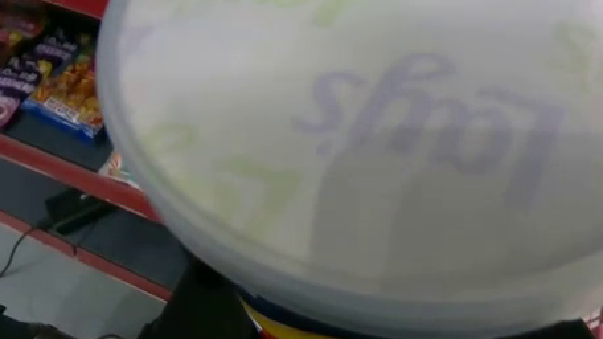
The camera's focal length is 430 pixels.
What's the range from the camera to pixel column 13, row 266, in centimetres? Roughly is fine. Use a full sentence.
Relative to the camera, pixel column 13, row 266 sits at a depth of 115 cm.
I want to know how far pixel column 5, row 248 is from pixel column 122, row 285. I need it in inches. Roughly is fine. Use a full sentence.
As the crow flies, pixel column 5, row 248 to pixel column 122, row 285 is 14 in.
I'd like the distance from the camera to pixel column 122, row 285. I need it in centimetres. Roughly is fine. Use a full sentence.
Seen from the camera, pixel column 122, row 285 lies at a depth of 111 cm.
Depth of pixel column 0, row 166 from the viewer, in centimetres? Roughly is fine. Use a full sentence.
The camera sees pixel column 0, row 166 at a depth of 118 cm.
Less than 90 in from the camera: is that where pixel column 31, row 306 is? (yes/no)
yes
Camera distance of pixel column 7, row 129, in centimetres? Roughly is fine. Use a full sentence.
The z-distance from the camera to pixel column 7, row 129 is 76 cm.
